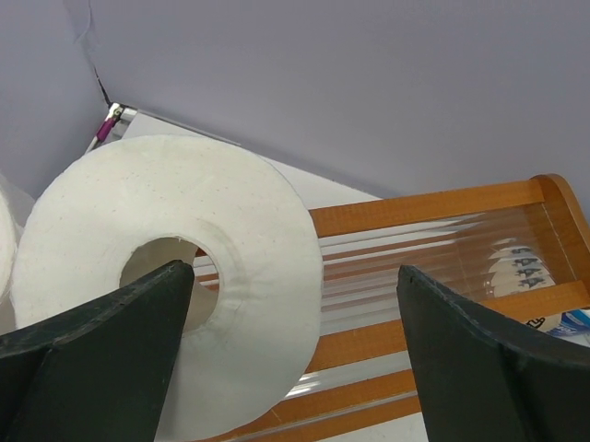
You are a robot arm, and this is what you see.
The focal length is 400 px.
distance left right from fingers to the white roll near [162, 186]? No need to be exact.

left 4 cm

